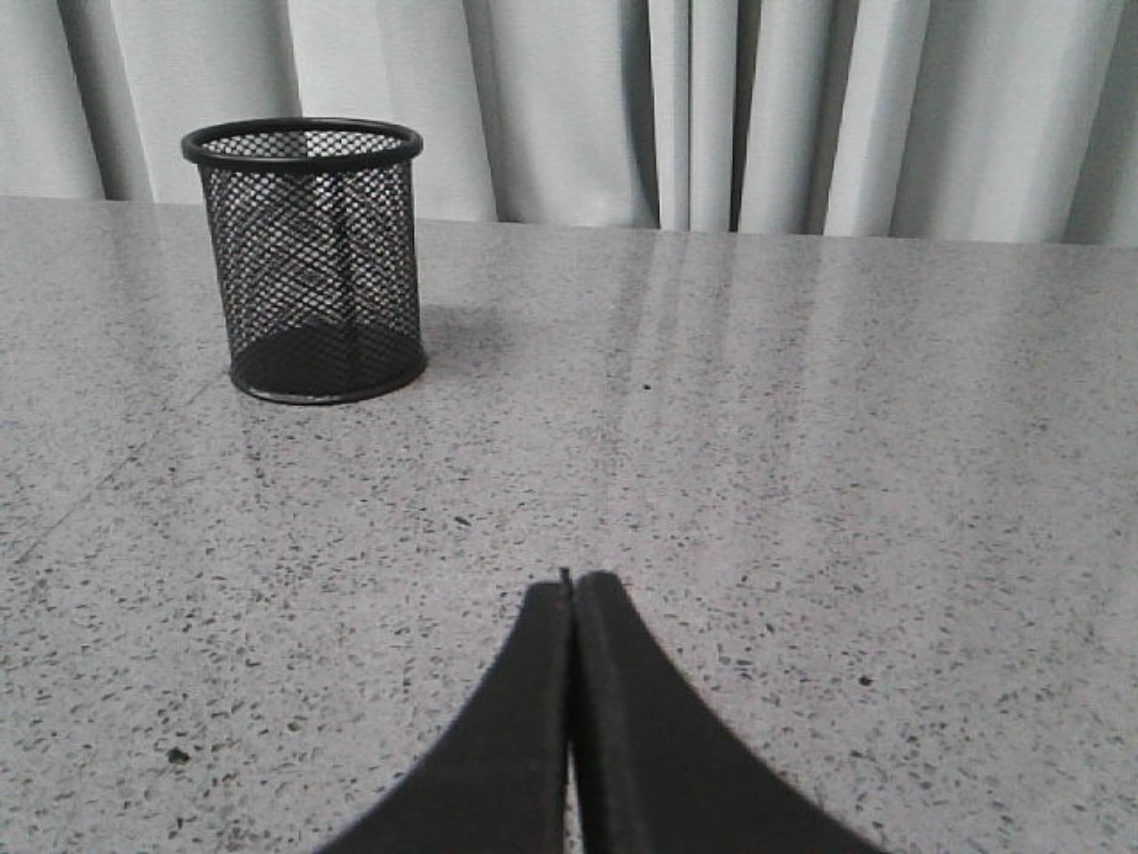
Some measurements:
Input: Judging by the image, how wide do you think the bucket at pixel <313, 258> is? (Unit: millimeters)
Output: 74
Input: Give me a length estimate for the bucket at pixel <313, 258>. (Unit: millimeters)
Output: 122
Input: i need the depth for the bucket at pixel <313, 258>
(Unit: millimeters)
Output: 326
